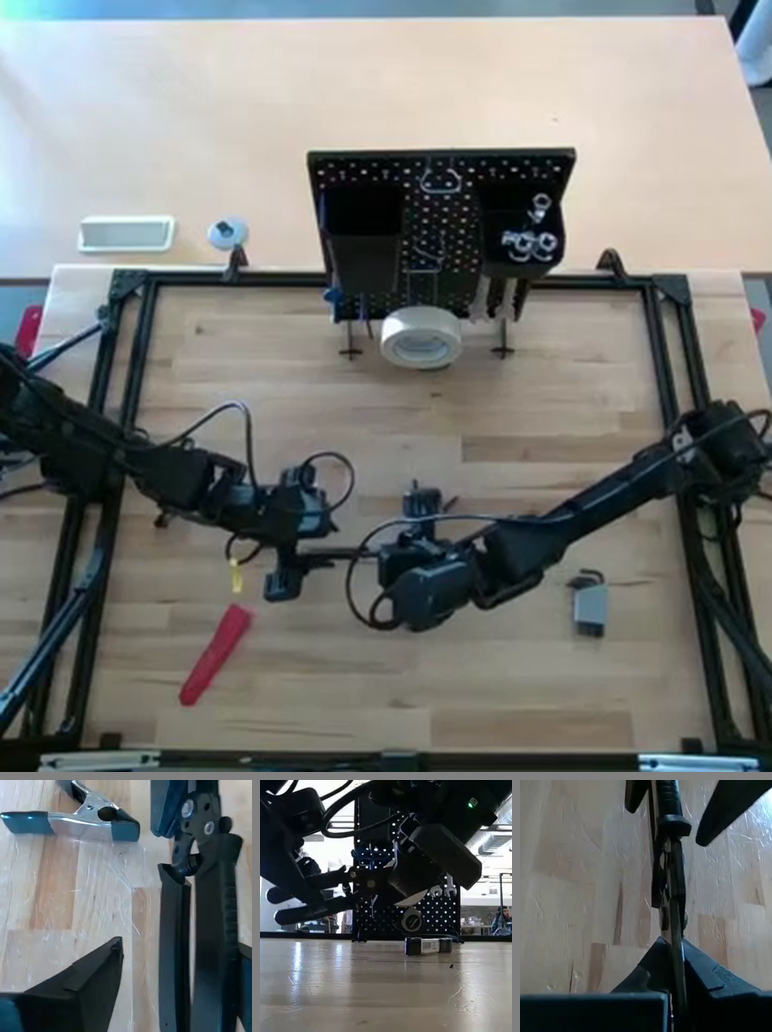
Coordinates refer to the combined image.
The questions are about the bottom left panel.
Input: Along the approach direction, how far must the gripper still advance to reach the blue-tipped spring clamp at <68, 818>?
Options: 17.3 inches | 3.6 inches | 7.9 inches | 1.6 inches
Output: 3.6 inches
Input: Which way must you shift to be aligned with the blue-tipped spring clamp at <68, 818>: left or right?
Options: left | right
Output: left
